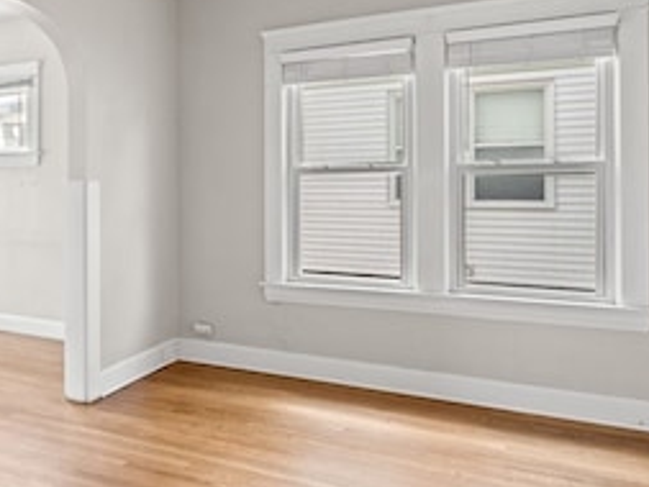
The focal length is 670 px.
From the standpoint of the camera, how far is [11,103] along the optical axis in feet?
17.2

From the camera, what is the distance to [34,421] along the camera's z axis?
11.0ft

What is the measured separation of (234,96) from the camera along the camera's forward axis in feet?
14.9

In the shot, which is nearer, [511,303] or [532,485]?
[532,485]

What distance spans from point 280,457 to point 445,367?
1.41 meters

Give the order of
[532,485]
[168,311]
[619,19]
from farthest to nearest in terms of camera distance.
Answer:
[168,311]
[619,19]
[532,485]

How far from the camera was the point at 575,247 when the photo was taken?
4118mm

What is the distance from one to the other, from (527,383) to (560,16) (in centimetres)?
200

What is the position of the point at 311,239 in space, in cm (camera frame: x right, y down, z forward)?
(-13, -4, 454)

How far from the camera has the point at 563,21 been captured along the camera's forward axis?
12.9 ft

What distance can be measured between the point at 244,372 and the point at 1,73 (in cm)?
325

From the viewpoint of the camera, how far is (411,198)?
4.30m

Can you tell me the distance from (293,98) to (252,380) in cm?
186

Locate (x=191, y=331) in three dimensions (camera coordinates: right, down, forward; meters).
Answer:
(-0.98, 0.63, 4.76)

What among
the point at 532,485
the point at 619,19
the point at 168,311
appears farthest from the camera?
the point at 168,311

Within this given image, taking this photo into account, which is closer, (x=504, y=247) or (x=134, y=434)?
(x=134, y=434)

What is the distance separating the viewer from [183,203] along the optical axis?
4.73 m

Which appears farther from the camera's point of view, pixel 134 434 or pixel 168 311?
pixel 168 311

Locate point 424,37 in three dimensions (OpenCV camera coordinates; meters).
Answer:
(0.54, -1.23, 4.14)

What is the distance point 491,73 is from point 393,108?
1.84 ft

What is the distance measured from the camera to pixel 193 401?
3905mm

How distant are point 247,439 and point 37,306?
276 cm

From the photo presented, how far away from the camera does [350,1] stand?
4.27 metres
